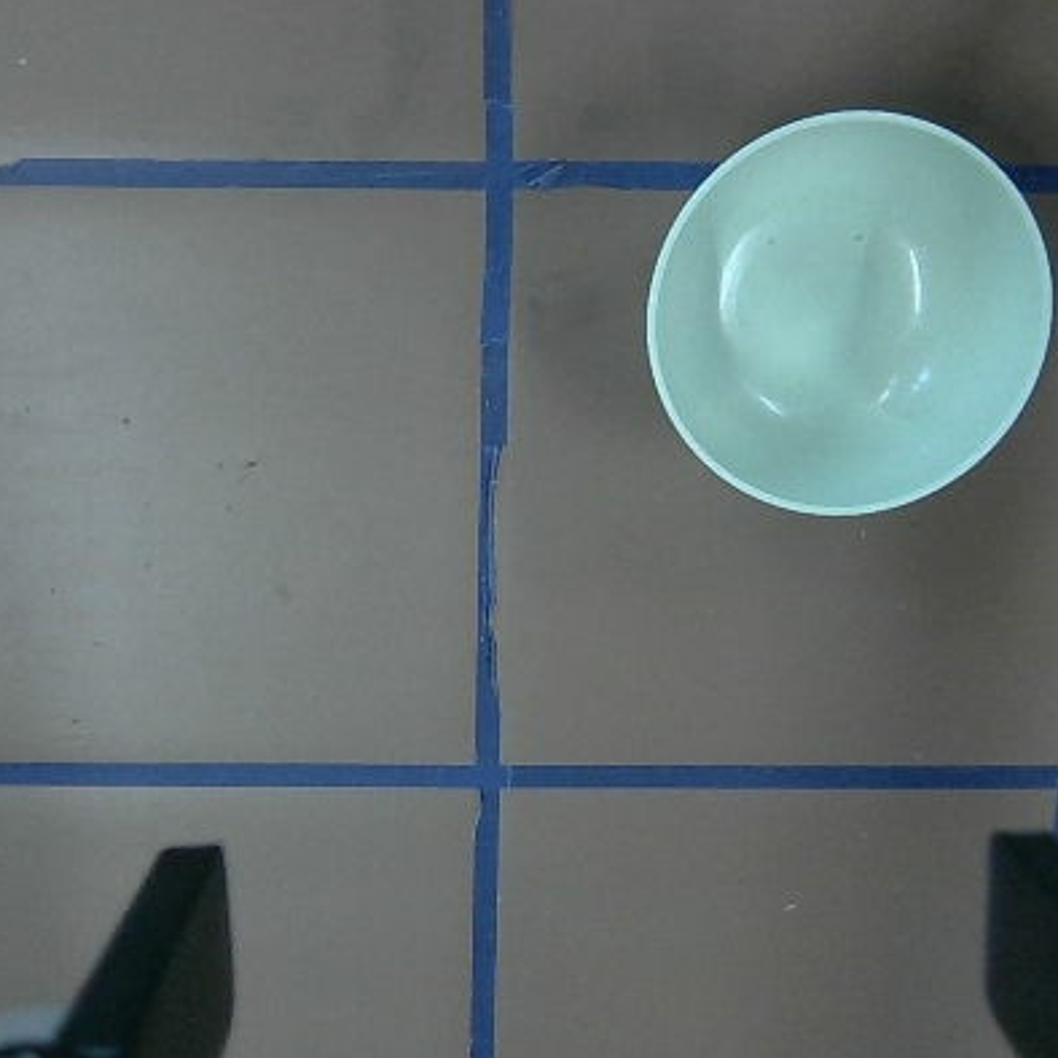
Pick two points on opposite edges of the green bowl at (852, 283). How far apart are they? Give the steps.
Actual size ≈ 13.4 cm
Edge pixels: (704, 459), (996, 167)
Apparent size = sqrt((996 - 704)^2 + (459 - 167)^2) = 413 px
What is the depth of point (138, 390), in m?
0.473
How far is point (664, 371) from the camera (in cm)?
42.0
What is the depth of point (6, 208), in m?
0.458
